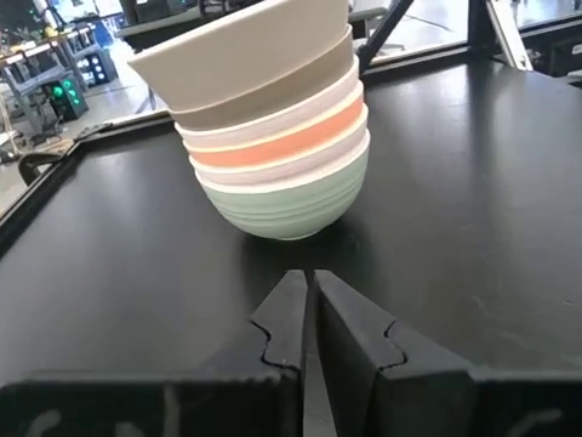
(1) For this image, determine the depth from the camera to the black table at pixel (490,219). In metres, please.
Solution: around 0.324 metres
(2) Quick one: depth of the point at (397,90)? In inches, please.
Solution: around 24.7 inches
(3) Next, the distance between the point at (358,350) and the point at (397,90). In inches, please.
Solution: around 24.5 inches
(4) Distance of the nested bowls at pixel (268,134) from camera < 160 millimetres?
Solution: no
